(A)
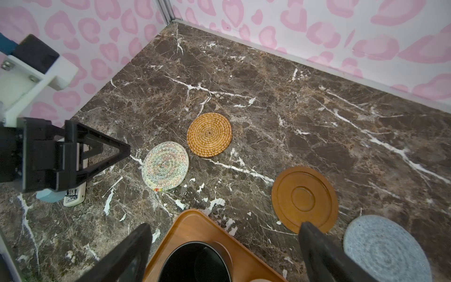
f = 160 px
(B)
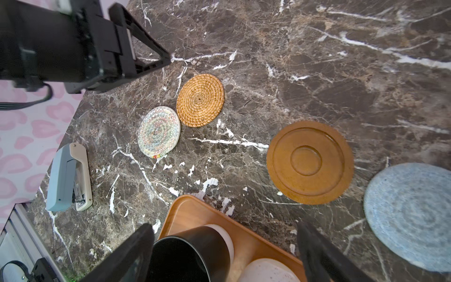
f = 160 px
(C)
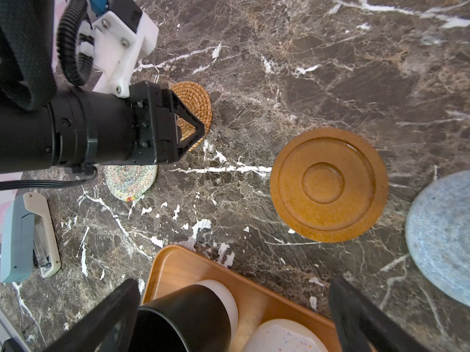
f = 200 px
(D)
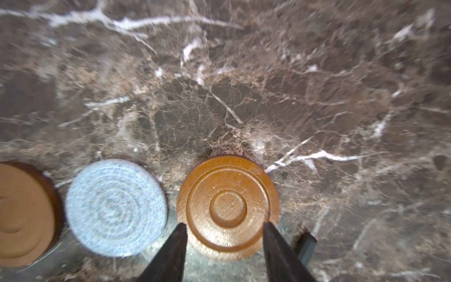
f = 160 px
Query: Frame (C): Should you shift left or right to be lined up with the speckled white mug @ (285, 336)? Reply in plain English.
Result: The lateral correction needed for the speckled white mug @ (285, 336) is to the right.
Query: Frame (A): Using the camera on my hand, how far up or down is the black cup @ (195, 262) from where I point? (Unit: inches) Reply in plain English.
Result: Looking through the wrist camera, the vertical separation between the gripper's forward line and the black cup @ (195, 262) is 7.9 inches down.
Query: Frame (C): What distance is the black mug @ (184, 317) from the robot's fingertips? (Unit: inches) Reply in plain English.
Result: Measured from the fingertips, the black mug @ (184, 317) is 3.5 inches away.
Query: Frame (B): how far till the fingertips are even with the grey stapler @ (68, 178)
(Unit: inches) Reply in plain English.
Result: Projected onto the approach axis, the distance from the fingertips to the grey stapler @ (68, 178) comes to 8.3 inches.
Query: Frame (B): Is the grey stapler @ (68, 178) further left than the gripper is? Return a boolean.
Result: True
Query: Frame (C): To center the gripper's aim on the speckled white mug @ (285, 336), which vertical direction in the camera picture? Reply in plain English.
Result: To point right at the speckled white mug @ (285, 336), the image-frame shift for the gripper is down.
